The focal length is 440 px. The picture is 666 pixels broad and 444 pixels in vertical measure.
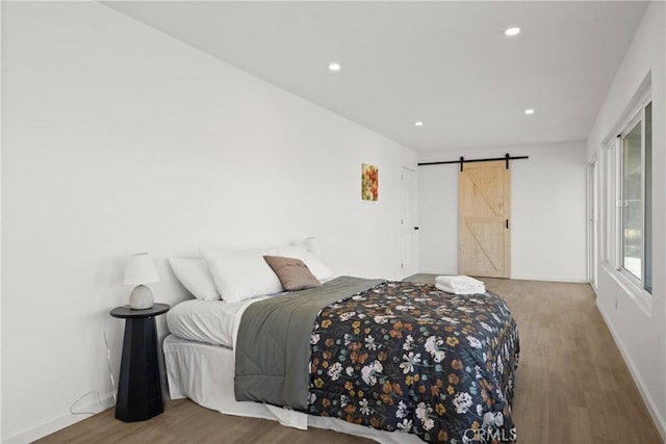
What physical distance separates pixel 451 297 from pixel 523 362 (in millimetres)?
1088

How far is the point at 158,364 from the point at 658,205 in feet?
10.4

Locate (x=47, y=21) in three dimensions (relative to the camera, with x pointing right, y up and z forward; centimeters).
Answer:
(-165, 116, 256)

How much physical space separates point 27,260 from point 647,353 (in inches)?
150

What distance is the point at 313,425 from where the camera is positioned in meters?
2.64

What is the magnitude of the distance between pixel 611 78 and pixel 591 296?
11.6 ft

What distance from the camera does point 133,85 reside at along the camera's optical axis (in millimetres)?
3055

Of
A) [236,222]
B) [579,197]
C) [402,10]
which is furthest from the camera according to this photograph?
[579,197]

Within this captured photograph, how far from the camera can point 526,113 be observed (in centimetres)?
578

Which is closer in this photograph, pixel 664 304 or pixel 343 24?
pixel 664 304

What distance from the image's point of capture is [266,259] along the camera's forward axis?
362 cm

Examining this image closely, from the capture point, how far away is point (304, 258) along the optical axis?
13.5 feet

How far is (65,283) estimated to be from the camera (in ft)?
8.65

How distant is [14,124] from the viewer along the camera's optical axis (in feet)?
7.86

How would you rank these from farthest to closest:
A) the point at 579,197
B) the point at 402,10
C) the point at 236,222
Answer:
the point at 579,197, the point at 236,222, the point at 402,10

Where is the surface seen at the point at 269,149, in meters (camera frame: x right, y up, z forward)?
(-0.64, 0.73, 4.43)

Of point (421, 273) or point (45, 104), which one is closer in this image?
point (45, 104)

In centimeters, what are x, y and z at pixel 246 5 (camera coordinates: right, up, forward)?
(-55, 138, 283)

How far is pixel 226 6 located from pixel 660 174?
2.80m

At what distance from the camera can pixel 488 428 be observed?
2111 mm

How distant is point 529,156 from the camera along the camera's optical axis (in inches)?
323

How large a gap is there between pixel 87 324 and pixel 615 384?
3640 millimetres

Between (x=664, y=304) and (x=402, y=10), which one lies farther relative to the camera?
(x=402, y=10)
